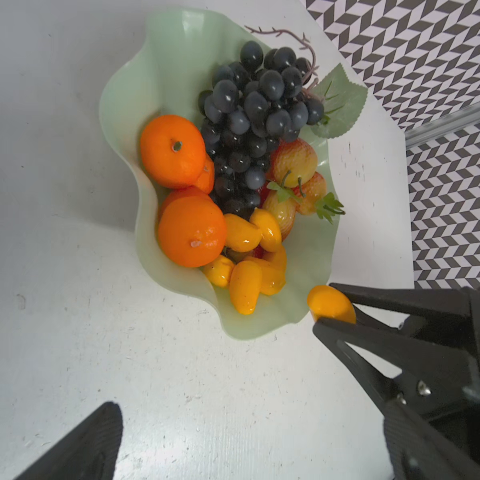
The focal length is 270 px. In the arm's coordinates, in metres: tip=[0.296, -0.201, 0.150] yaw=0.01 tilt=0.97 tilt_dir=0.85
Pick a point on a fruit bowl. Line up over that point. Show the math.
Fruit bowl: pixel (195, 41)
Going straight down, the gripper lands at: (111, 361)
Error right in the image ≈ 0.016 m
Error up in the image ≈ 0.204 m
Image right, in the arm's axes = (cos(yaw), sin(yaw)) = (cos(0.01), sin(0.01)) = (1.000, 0.010)
Image up, in the arm's axes = (-sin(yaw), cos(yaw)) = (-0.010, 1.000)
Move = error right × image right + error up × image up = 0.016 × (1.000, 0.010) + 0.204 × (-0.010, 1.000) = (0.014, 0.204) m
Target = tip + move = (0.296, -0.201) + (0.014, 0.204) = (0.310, 0.003) m
Length of the move = √(0.014² + 0.204²) = 0.204 m
Lined up before the move (within 0.02 m)? 0.204 ≥ 0.02, so no
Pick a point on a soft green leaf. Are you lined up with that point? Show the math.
Soft green leaf: pixel (344, 95)
Going straight down, the gripper lands at: (111, 361)
Error right in the image ≈ 0.133 m
Error up in the image ≈ 0.200 m
Image right, in the arm's axes = (cos(yaw), sin(yaw)) = (cos(0.01), sin(0.01)) = (1.000, 0.010)
Image up, in the arm's axes = (-sin(yaw), cos(yaw)) = (-0.010, 1.000)
Move = error right × image right + error up × image up = 0.133 × (1.000, 0.010) + 0.200 × (-0.010, 1.000) = (0.131, 0.201) m
Target = tip + move = (0.296, -0.201) + (0.131, 0.201) = (0.427, 0.000) m
Length of the move = √(0.131² + 0.201²) = 0.240 m
Lined up (within 0.02 m)? 0.240 ≥ 0.02, so no
